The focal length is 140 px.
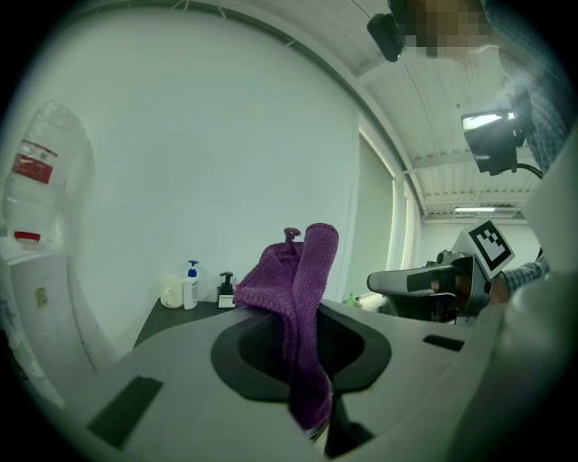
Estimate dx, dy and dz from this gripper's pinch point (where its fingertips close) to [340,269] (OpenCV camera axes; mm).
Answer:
(370, 238, 881)

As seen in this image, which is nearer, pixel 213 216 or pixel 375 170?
pixel 213 216

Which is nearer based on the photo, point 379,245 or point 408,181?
point 379,245

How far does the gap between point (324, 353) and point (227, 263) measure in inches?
22.49

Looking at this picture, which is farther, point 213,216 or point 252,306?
point 213,216

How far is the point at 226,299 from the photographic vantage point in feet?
1.586

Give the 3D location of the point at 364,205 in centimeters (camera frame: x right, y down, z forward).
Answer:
(89.4, -32.3, 154.6)

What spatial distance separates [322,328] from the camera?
80mm

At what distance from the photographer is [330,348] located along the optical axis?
71mm

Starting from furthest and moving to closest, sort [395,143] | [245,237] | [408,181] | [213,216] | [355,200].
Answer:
1. [408,181]
2. [395,143]
3. [355,200]
4. [245,237]
5. [213,216]

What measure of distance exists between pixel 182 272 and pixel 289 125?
929mm

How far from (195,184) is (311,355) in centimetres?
61.9

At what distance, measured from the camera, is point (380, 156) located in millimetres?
1804

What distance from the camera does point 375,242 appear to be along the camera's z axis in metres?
1.780

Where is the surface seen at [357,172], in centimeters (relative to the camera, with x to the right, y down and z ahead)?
(58.8, -52.8, 110.0)

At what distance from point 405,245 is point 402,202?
3.082 ft

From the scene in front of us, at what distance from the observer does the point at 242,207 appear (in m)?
0.585

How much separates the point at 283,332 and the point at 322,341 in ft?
0.094

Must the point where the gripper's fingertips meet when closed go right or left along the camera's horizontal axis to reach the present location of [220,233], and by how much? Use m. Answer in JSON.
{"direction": "left", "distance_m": 0.306}

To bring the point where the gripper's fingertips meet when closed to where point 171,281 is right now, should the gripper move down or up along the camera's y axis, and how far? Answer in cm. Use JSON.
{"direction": "down", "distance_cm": 12.4}

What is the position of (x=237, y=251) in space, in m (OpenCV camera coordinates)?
(-0.240, 0.089, 0.583)

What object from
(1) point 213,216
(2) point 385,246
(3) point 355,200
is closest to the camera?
(1) point 213,216

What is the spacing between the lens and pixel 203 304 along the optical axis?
45.9 centimetres

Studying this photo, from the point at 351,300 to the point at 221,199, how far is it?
1.593m

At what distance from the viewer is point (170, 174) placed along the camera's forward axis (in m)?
0.400

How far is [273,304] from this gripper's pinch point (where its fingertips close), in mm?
36

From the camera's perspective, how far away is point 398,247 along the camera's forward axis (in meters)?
2.221
